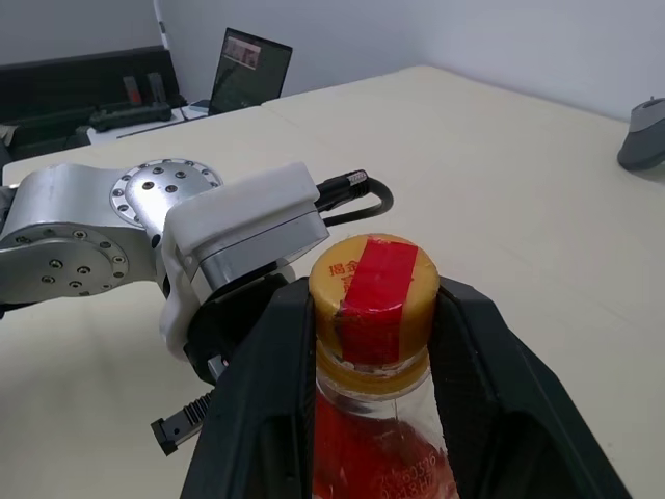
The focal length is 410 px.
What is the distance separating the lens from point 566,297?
321mm

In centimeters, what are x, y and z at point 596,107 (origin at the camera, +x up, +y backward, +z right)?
(21.6, -61.9, 40.8)

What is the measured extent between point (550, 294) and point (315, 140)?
37.8 cm

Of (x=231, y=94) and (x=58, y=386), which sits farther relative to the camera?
(x=231, y=94)

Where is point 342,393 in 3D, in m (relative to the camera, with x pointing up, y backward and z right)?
(-0.033, -0.095, 0.003)

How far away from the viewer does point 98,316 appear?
330mm

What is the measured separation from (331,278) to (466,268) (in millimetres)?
291

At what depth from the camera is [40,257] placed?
187 mm

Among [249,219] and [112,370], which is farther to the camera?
[112,370]

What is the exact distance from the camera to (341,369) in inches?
3.52

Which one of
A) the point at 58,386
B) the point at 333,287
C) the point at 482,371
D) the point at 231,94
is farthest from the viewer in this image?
the point at 231,94

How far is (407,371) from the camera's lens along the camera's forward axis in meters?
0.091

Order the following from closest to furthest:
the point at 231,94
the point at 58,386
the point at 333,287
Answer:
the point at 333,287
the point at 58,386
the point at 231,94

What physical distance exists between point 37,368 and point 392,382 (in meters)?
0.309

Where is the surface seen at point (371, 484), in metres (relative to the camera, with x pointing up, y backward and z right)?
(-0.059, -0.103, 0.011)

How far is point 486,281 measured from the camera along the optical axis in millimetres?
339

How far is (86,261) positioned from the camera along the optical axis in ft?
0.643

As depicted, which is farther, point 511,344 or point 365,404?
point 365,404

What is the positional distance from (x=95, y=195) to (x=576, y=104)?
27.65 inches

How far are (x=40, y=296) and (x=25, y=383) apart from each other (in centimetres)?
12.4

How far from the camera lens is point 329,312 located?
0.081 meters

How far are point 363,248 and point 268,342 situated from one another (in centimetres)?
3.6

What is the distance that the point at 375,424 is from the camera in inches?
3.94
